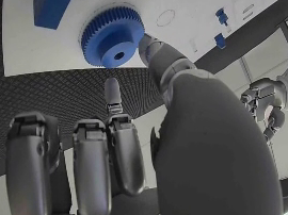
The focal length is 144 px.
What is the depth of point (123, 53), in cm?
13.1
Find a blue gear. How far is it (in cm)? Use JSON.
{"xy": [117, 38], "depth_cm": 11.2}
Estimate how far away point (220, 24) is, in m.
0.236
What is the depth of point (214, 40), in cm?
30.0
